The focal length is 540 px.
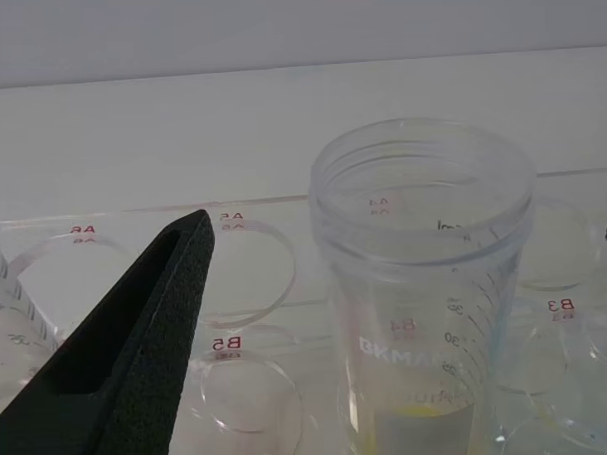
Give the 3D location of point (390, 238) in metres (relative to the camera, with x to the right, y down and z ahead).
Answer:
(0.034, 0.004, 0.207)

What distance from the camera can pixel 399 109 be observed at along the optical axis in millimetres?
264

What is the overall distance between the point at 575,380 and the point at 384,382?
2.53 inches

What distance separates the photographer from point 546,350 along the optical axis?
0.573 ft

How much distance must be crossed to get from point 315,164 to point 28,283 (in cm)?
12.3

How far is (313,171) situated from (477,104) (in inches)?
3.67

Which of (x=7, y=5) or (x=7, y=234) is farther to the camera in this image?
(x=7, y=5)

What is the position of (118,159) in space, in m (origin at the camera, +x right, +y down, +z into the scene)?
(-0.083, -0.031, 0.257)

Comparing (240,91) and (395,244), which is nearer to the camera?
(395,244)

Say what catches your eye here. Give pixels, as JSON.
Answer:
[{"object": "yellow-pigment tube", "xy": [419, 317]}]

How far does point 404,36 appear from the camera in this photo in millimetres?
282

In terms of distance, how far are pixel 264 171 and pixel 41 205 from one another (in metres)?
0.095

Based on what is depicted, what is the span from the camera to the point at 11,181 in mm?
254

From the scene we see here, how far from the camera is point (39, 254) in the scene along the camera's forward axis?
8.86 inches

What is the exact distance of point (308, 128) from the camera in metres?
0.260

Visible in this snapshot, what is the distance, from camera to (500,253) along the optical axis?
19.8cm

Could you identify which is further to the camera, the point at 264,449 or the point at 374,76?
the point at 374,76

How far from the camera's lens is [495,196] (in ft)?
0.721
